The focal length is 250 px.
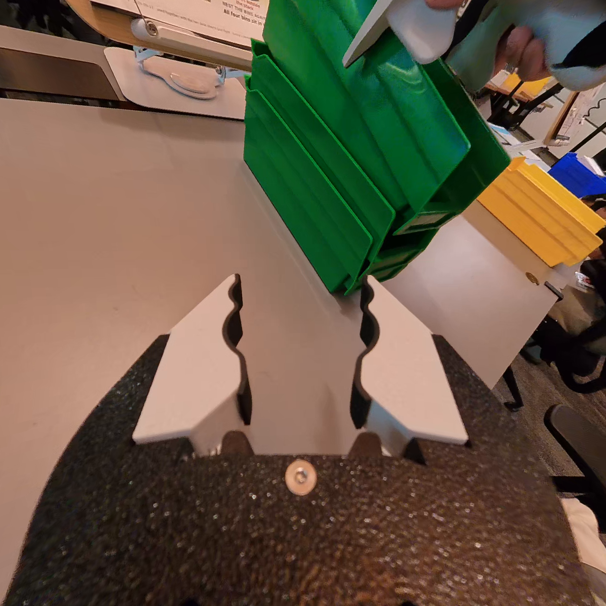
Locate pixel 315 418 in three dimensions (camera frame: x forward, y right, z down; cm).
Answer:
(23.3, 1.1, 10.6)

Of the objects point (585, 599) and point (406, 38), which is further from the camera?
point (406, 38)

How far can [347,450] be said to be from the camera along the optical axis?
0.751 feet

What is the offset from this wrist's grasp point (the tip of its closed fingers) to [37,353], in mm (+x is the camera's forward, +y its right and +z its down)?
(32, -193, 51)

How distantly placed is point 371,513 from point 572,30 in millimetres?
268

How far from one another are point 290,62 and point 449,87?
6.08 inches

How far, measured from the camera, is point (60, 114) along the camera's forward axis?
0.310m

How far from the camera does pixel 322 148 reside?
253mm

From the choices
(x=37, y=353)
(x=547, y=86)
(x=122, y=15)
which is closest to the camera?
(x=37, y=353)

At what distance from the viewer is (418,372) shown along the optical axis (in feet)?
0.253

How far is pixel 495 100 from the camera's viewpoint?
3484 mm

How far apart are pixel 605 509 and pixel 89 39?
2.506 m

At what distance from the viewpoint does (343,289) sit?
33.1 cm

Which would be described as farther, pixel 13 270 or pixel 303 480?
pixel 13 270

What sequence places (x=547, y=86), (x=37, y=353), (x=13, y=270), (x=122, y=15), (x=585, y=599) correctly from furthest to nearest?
(x=547, y=86) → (x=122, y=15) → (x=13, y=270) → (x=37, y=353) → (x=585, y=599)

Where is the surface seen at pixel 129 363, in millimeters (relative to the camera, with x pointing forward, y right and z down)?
(203, -138, 48)

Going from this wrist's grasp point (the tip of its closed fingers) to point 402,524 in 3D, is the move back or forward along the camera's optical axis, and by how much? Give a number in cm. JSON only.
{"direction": "back", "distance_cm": 10.9}

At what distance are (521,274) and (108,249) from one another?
72.0cm

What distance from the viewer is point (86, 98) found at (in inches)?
13.45

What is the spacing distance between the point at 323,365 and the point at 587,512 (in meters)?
0.398

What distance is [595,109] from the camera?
3950 mm

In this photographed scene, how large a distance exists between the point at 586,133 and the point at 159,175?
641.6cm

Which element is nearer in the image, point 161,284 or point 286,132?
point 161,284

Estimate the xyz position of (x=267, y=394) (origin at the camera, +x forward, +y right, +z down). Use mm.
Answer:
(229, -32, 82)

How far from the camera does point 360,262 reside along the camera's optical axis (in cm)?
25.5

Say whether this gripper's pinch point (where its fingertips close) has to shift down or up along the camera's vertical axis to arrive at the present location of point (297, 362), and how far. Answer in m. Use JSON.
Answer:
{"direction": "down", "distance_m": 0.074}

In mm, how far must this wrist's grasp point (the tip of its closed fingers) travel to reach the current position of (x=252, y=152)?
302
